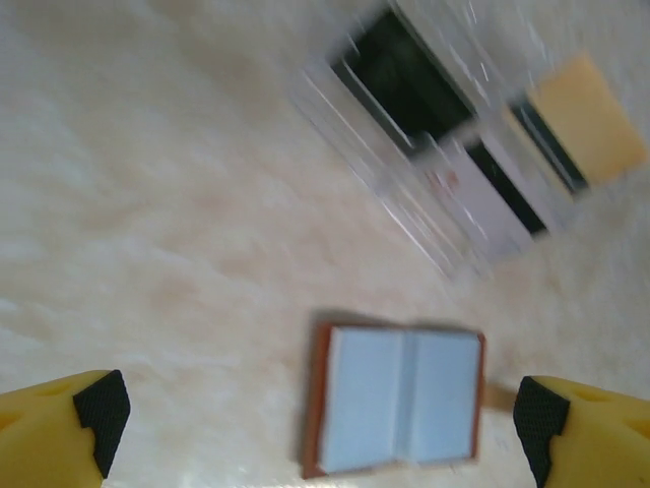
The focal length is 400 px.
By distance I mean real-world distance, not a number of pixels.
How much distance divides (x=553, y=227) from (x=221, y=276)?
9.02 inches

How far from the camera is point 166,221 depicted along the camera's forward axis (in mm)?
247

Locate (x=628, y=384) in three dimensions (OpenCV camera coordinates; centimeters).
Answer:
(32.2, 14.3, 41.0)

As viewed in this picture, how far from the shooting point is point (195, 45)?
0.259 meters

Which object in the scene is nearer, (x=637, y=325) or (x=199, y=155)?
(x=199, y=155)

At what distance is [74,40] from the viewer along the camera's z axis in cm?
23.3

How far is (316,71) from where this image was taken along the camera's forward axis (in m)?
0.291

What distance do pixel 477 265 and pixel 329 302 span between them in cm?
14.1

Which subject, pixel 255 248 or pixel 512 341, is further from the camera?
pixel 512 341

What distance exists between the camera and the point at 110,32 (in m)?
0.240

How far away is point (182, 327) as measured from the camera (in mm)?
247

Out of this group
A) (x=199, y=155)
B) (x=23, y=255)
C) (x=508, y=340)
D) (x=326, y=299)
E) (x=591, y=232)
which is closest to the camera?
(x=23, y=255)

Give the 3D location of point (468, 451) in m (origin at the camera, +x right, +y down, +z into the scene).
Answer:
(0.120, 0.162, 0.315)

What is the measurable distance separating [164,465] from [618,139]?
34.9 centimetres

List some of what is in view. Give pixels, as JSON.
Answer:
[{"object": "clear tray", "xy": [401, 208]}]

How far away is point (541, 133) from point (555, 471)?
239mm

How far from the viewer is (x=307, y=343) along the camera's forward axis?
10.93 inches

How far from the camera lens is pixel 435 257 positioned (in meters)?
0.323
